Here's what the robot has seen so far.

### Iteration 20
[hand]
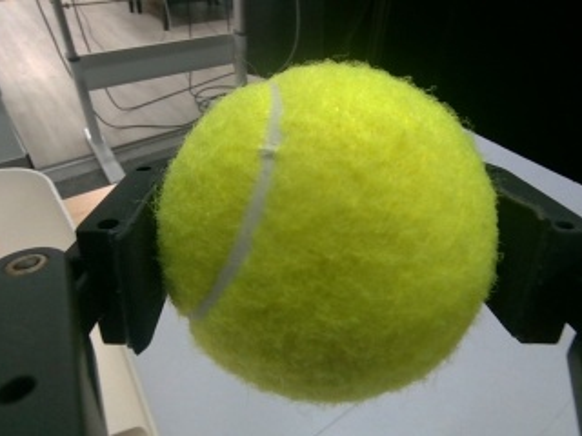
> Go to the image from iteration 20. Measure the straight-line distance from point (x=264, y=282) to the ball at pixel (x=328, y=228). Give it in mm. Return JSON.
{"estimate_mm": 15}
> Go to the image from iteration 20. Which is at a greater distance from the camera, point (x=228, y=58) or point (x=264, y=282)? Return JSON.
{"estimate": "point (x=228, y=58)"}

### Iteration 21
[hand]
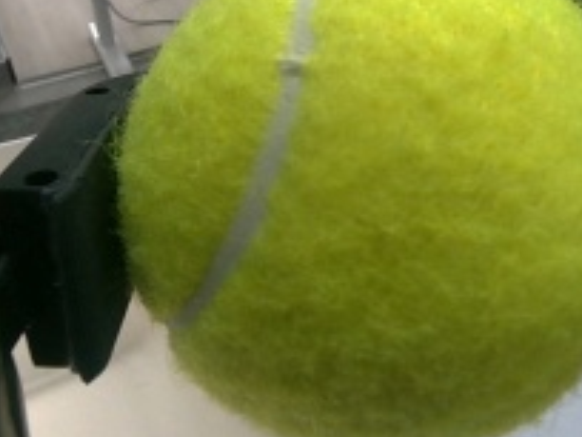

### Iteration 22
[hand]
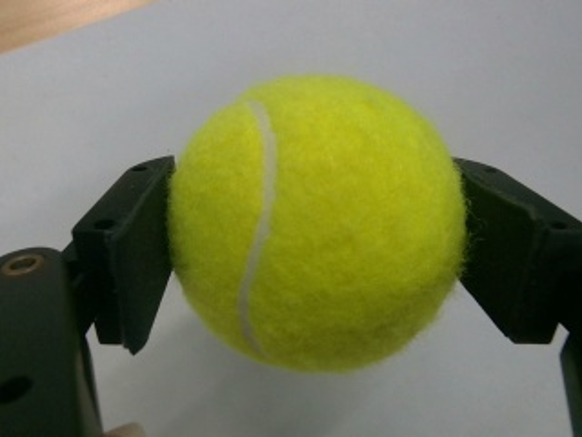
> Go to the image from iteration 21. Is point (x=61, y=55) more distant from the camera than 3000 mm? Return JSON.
{"estimate": false}
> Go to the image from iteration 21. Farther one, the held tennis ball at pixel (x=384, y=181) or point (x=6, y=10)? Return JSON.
{"estimate": "point (x=6, y=10)"}
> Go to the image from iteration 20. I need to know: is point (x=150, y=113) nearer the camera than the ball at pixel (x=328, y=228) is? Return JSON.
{"estimate": false}
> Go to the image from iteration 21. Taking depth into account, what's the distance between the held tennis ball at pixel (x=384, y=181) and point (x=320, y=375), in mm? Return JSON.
{"estimate_mm": 24}
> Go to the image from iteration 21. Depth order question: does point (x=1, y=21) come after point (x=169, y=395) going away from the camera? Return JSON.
{"estimate": true}
